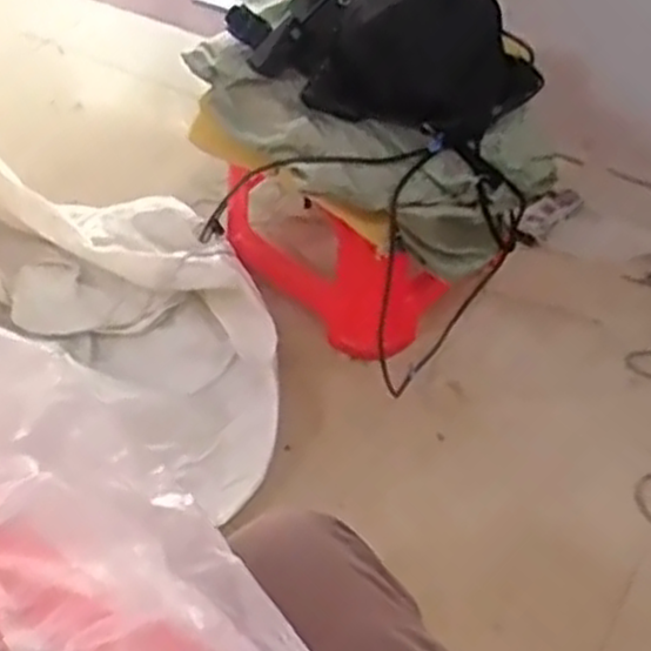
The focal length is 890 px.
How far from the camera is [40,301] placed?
1113 mm

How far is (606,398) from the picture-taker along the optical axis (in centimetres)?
112.5

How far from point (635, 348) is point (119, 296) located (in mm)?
663

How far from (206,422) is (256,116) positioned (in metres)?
0.347

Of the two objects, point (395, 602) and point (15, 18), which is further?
point (15, 18)

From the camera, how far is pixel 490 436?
3.447 feet

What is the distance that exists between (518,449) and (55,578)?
742mm

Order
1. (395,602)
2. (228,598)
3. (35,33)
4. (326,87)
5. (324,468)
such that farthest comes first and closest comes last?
(35,33) → (324,468) → (326,87) → (395,602) → (228,598)

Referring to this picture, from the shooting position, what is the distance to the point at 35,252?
3.822 feet

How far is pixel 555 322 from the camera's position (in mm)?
1178

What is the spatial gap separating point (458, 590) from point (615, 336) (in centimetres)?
43.1

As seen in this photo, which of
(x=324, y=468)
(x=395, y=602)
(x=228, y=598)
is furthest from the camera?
(x=324, y=468)

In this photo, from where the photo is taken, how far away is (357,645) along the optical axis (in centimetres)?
47.8

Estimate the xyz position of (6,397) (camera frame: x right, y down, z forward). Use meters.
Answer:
(-0.141, 0.032, 0.385)

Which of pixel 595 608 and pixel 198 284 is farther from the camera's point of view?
pixel 198 284

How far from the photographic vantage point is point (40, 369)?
15.20 inches

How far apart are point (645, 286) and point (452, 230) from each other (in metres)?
0.443

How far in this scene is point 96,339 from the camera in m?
1.107

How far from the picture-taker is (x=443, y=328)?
109.0 cm

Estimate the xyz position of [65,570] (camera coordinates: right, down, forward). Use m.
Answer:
(-0.116, 0.109, 0.392)

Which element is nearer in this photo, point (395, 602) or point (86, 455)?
point (86, 455)

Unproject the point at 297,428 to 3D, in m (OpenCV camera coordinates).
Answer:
(-0.033, 0.121, 1.047)

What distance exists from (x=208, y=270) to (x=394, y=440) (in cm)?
29.4
